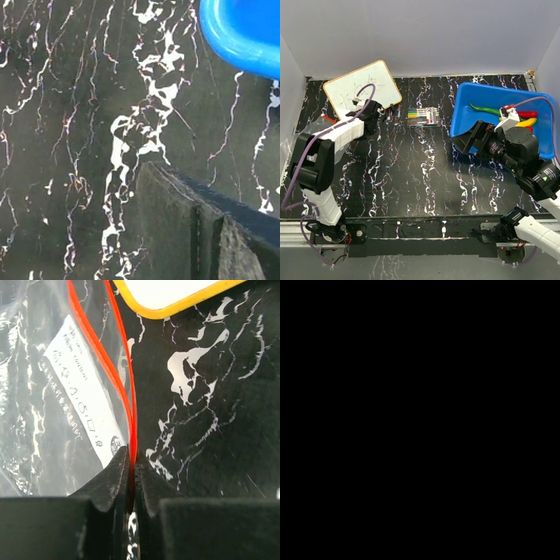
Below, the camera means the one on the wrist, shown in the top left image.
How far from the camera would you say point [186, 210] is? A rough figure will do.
11 cm

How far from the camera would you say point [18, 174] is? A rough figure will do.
48 cm

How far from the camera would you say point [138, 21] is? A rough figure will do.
45 cm

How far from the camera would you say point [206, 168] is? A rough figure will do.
40 cm

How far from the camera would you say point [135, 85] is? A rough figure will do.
44 cm

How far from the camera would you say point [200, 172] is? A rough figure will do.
40 cm

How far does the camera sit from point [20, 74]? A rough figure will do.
50 cm

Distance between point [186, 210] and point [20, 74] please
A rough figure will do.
43 cm

